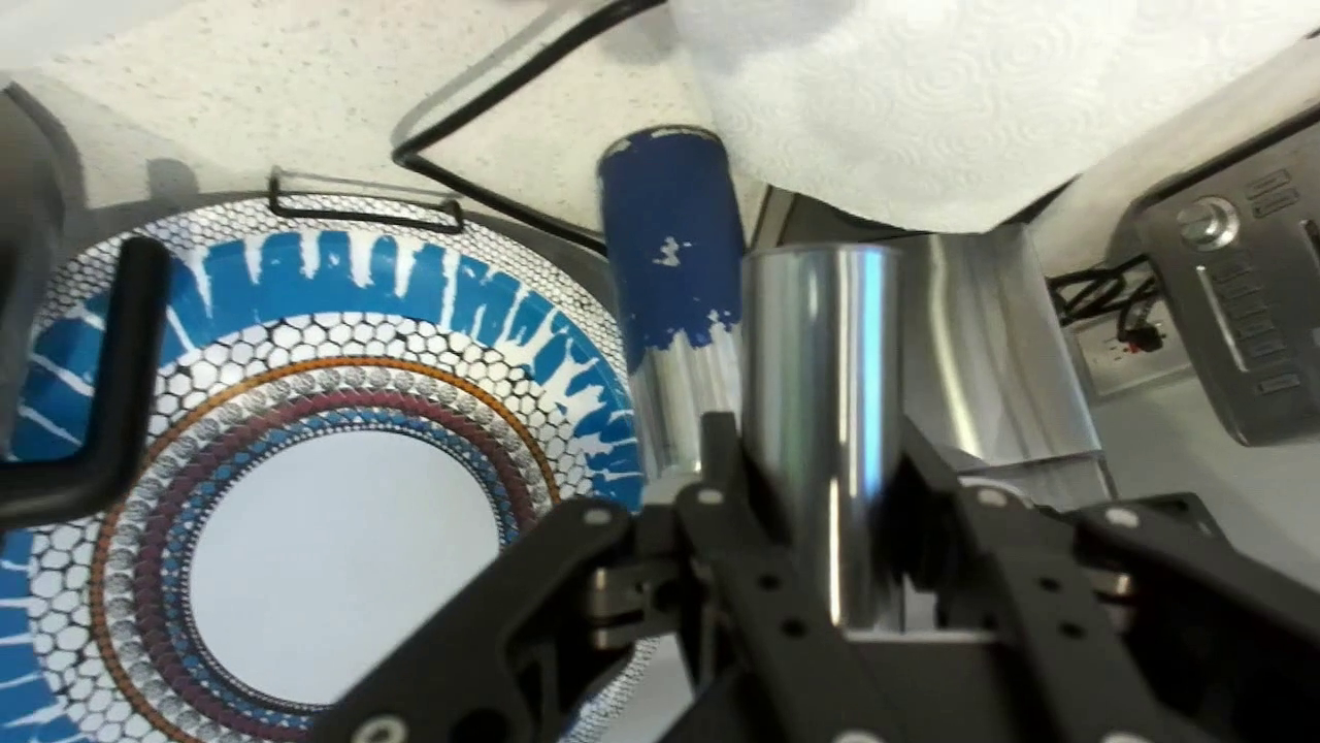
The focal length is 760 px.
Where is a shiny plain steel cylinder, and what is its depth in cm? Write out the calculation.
Location: (822, 364)
Opposite edges: (744, 436), (898, 436)
Size in pixels = 898 − 744 = 154 px
Physical size ≈ 2.8 cm
Depth = focal length × physical size ÷ size in pixels = 760 × 2.8 ÷ 154 = 13.8 cm
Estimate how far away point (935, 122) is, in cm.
30.1
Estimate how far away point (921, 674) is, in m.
0.089
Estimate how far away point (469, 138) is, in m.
0.374
